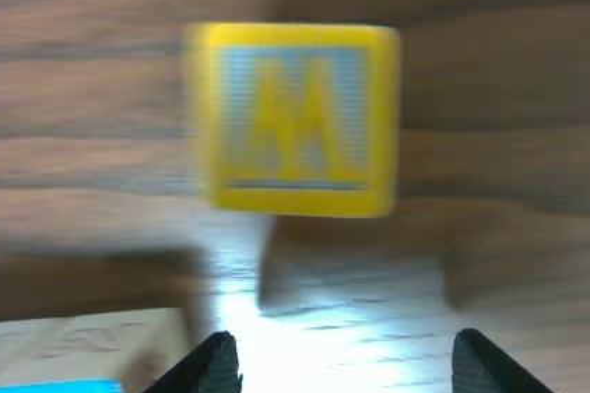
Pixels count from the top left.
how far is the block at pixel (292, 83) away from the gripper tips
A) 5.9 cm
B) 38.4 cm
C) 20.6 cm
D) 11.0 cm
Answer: A
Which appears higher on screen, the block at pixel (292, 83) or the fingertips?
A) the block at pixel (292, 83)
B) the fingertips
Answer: A
